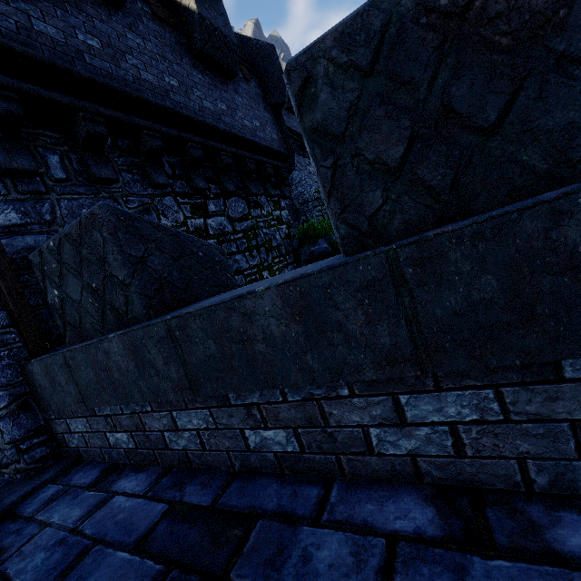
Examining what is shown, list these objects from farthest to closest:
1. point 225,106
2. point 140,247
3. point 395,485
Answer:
point 225,106, point 140,247, point 395,485

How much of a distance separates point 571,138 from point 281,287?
1203mm

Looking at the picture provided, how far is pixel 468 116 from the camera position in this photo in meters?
1.13

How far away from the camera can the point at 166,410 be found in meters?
1.99

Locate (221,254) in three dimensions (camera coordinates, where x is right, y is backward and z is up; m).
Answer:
(-0.77, -3.21, 0.40)

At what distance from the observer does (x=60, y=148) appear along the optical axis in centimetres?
391

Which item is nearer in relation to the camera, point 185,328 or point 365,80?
point 365,80

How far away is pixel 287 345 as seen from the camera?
1.42m

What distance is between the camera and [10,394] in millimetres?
2762

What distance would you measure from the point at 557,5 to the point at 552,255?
842 millimetres

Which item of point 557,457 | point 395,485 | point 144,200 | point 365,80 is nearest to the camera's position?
point 557,457

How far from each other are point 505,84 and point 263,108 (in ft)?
30.0

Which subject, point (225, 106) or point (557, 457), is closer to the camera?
point (557, 457)

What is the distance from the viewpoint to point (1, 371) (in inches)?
108

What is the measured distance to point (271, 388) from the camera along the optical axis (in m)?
1.53

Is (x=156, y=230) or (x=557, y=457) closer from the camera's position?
(x=557, y=457)

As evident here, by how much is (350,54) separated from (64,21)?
4955 mm

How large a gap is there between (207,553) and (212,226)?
5611 millimetres

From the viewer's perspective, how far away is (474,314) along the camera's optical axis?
1.04 meters

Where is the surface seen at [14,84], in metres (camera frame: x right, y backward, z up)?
(-3.10, -3.26, 2.31)

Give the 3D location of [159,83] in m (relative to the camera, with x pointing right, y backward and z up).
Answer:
(-2.33, -5.16, 3.69)

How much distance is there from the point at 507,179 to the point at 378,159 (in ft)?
1.67

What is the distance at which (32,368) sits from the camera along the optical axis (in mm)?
2734
